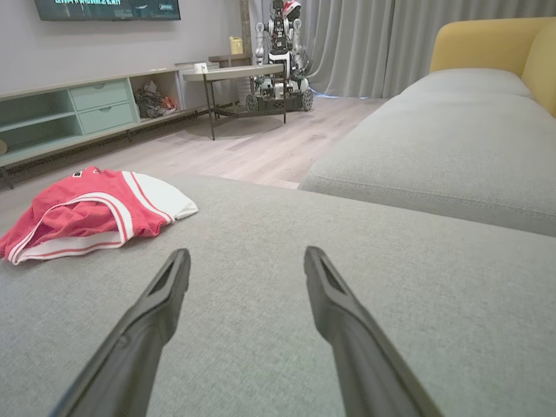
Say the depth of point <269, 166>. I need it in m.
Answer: 1.61 meters.
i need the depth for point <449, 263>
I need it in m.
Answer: 0.28 meters.
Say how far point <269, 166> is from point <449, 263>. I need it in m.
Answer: 1.37 meters.
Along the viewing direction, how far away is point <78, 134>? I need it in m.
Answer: 1.87 meters.
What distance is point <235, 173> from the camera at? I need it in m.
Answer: 1.54 meters.
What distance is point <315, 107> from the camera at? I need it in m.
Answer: 3.00 meters.
